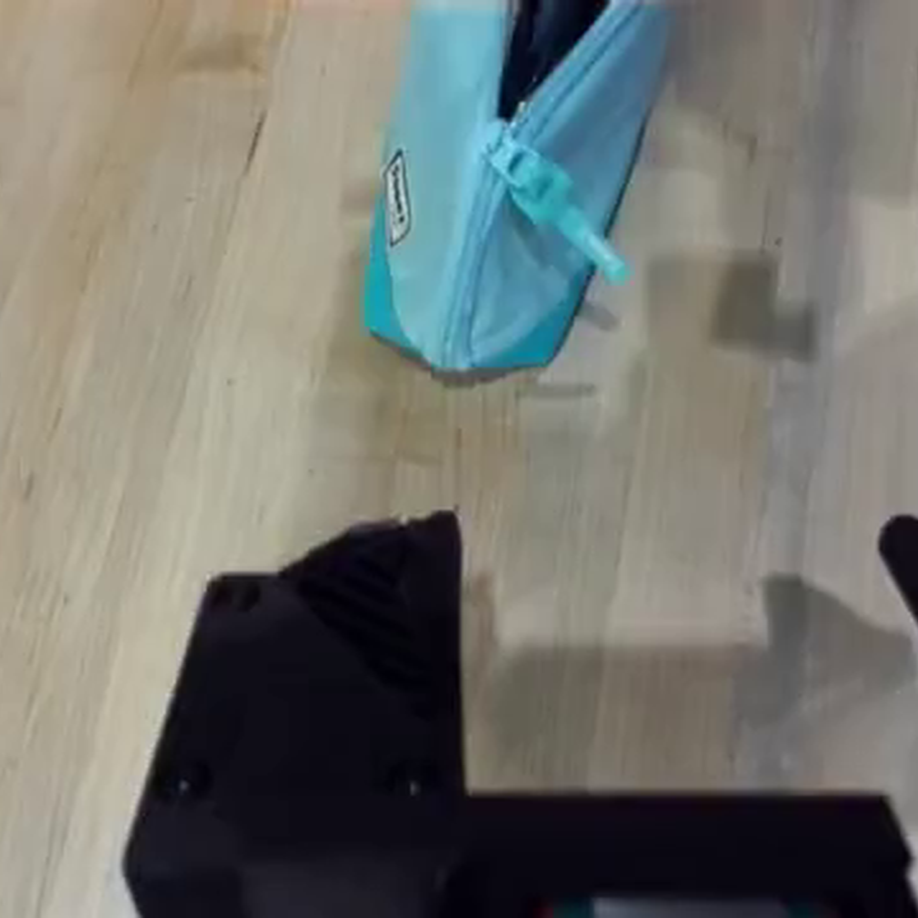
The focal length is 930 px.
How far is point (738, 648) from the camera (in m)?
0.331
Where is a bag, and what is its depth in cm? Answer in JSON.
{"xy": [503, 187], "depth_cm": 28.8}
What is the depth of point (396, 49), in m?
0.412
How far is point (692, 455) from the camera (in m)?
0.351
